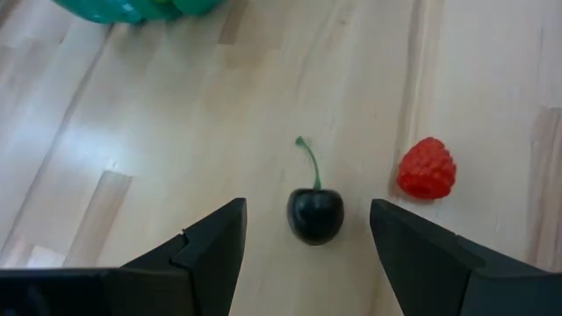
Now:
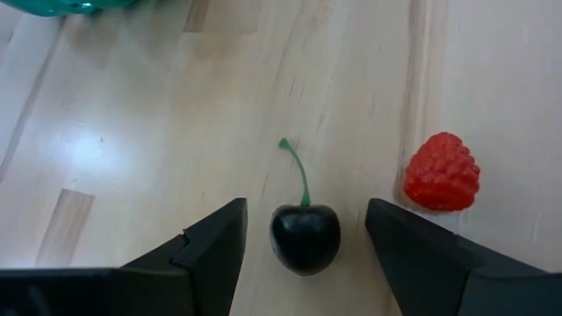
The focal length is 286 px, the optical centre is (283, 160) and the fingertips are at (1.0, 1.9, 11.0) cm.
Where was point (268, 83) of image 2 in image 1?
[288, 90]
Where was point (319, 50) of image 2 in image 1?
[333, 65]
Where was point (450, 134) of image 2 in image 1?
[435, 139]
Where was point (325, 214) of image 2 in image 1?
[332, 196]
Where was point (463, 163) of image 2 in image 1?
[443, 160]
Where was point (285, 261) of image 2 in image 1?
[297, 233]
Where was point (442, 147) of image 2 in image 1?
[428, 148]
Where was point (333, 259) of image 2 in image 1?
[337, 233]
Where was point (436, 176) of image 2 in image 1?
[422, 170]
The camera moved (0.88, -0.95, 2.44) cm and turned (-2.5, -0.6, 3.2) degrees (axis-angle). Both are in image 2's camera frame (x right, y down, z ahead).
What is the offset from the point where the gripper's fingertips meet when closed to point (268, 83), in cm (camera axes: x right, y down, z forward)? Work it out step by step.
Same point in image 1: (288, 90)
Lens distortion: small
With the camera's turn undone = (288, 90) rotated by (2.5, 0.6, -3.2) degrees = (287, 76)
Disparity in x = 287 - 268 = 19 px
Pixels from centre = 287 - 283 = 4 px
Depth = (focal length · move right - pixels from centre · move ahead) / disparity = (286 · 0.88 - 4 · 2.44) / 19 = (251.68 - 9.76) / 19 = 241.92 / 19 = 12.7 cm
Right of the camera = (x - centre x) · depth / focal length = (268 - 283) · 12.7 / 286 = -0.7 cm
Down from the camera = (y - centre y) · depth / focal length = (83 - 160) · 12.7 / 286 = -3.4 cm
Offset = (right, down, depth) - fingertips = (-0.7, -3.4, 12.7) - (1.0, 1.9, 11.0) = (-1.7, -5.3, 1.7) cm
Is that point where the fingertips would close? no
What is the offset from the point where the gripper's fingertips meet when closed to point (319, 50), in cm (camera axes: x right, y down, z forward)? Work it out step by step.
Same point in image 1: (333, 65)
Lens distortion: small, but the parallax is too slight for a reliable depth
Estimated depth ≈ 12.8 cm
Right of the camera = (x - centre x) · depth / focal length = (319 - 283) · 12.8 / 286 = 1.6 cm
Down from the camera = (y - centre y) · depth / focal length = (50 - 160) · 12.8 / 286 = -4.9 cm
Offset = (right, down, depth) - fingertips = (1.6, -4.9, 12.8) - (1.0, 1.9, 11.0) = (0.6, -6.8, 1.8) cm
Is that point where the fingertips would close? no
